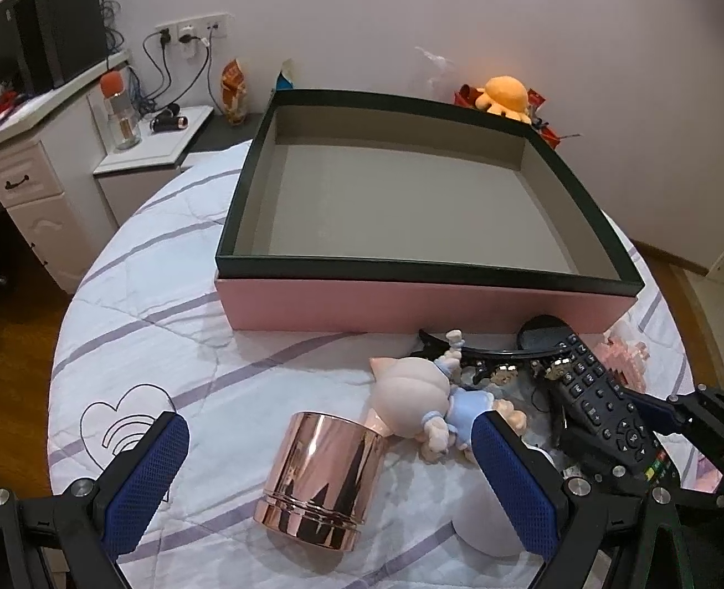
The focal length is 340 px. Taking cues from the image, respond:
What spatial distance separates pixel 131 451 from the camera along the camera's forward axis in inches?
2.79

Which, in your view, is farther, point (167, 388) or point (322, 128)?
point (322, 128)

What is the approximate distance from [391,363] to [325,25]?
1.082 metres

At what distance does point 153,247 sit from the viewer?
218mm

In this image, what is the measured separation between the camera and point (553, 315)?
200mm

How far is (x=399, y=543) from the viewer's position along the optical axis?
13.1cm

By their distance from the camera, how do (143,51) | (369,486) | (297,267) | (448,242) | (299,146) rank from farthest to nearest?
(143,51) → (299,146) → (448,242) → (297,267) → (369,486)

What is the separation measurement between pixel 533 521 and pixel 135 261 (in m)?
0.266

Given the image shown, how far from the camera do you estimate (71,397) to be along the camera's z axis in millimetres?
142

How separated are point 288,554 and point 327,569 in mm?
20

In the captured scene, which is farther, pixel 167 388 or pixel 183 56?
pixel 183 56

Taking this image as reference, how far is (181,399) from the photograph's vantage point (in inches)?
6.21

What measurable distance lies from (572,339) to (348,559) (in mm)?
175

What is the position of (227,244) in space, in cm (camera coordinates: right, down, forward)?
(-6.7, -2.6, 16.1)

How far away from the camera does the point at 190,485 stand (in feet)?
0.432

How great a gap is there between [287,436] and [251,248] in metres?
0.133

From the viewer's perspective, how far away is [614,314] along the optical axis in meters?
0.206

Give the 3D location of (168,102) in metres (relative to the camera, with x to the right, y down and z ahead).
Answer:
(-0.667, -0.707, 0.938)

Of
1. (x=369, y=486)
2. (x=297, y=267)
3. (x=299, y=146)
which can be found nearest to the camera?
(x=369, y=486)

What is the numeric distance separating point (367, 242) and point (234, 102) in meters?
0.965

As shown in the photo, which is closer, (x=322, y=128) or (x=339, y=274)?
(x=339, y=274)

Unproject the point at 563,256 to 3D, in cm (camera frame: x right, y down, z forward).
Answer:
(18.4, -3.7, 27.1)

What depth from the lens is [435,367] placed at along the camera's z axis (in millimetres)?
160
